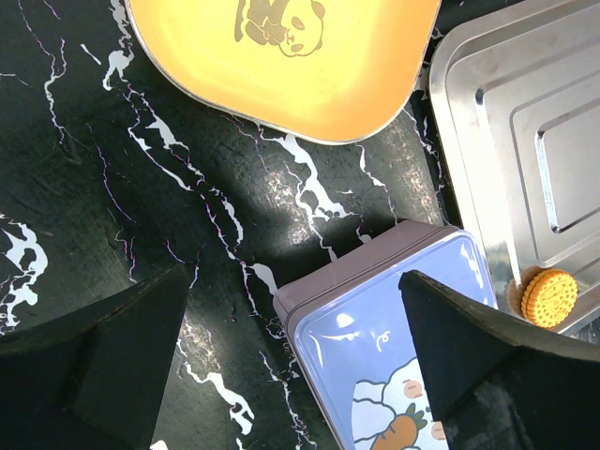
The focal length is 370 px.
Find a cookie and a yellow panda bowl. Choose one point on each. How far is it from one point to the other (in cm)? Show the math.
Cookie: pixel (550, 294), depth ~ 28.3 cm
Yellow panda bowl: pixel (322, 70), depth ~ 20.8 cm
Gap across the image ~ 23.2 cm
Depth gap = 28.3 - 20.8 = 7.5 cm
Straight-line distance = sqrt(gap across the image**2 + depth gap**2) = sqrt(23.2**2 + 7.5**2) = 24.4 cm
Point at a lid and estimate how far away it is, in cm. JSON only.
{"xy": [352, 344], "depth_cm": 18.7}
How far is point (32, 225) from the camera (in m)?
0.181
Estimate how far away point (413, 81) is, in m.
0.190
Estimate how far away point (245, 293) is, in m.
0.221
